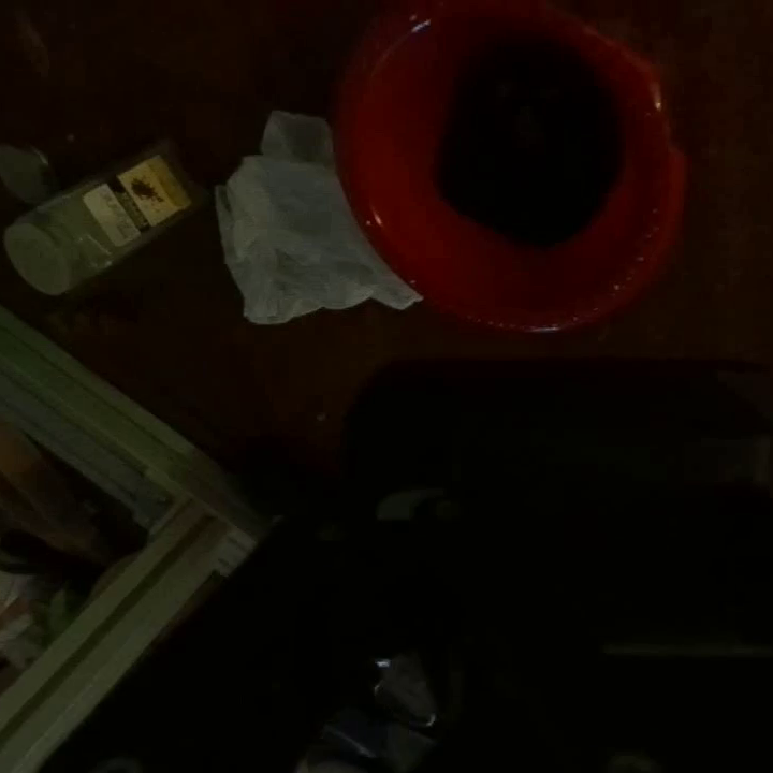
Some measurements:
Along its longest axis, the small jar measures 101 mm.
